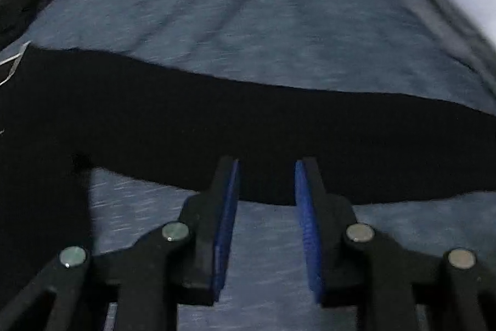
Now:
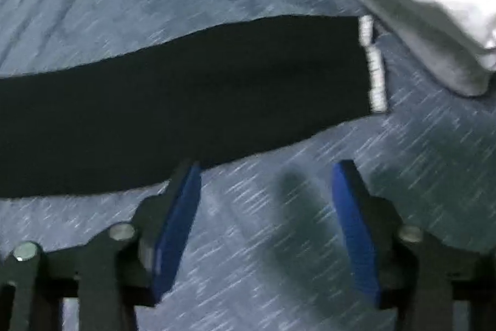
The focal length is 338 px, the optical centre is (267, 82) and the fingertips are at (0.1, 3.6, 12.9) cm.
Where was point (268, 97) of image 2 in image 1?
[428, 161]
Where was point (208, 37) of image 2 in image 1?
[383, 100]
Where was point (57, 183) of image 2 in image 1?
[190, 179]
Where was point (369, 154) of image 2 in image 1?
[491, 217]
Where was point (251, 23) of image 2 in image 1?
[422, 101]
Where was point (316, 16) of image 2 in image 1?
[473, 109]
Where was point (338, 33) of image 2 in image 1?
[486, 126]
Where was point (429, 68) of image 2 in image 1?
out of view
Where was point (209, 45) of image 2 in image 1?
[385, 107]
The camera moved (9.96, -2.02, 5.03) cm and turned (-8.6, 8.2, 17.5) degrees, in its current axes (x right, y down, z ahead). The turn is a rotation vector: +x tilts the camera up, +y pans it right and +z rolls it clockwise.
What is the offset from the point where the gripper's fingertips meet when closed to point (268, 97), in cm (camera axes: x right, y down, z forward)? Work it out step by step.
Match in image 1: (428, 161)
Lens distortion: too large to triangulate
Estimated depth: about 21.1 cm
Right of the camera = (x - centre x) * depth / focal length = (268 - 267) * 21.1 / 338 = 0.1 cm
Down from the camera = (y - centre y) * depth / focal length = (97 - 82) * 21.1 / 338 = 0.9 cm
Offset = (right, down, depth) - fingertips = (0.1, 0.9, 21.1) - (0.1, 3.6, 12.9) = (0.0, -2.7, 8.2) cm
Between the fingers? no
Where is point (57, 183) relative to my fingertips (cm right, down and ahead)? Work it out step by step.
Match in image 1: (190, 179)
Lens distortion: too large to triangulate
Estimated depth: about 22.4 cm
Right of the camera: about -16.8 cm
Down from the camera: about 8.1 cm
Offset = (right, down, depth) - fingertips = (-16.8, 8.1, 22.4) - (0.1, 3.6, 12.9) = (-16.9, 4.5, 9.5) cm
Between the fingers? no
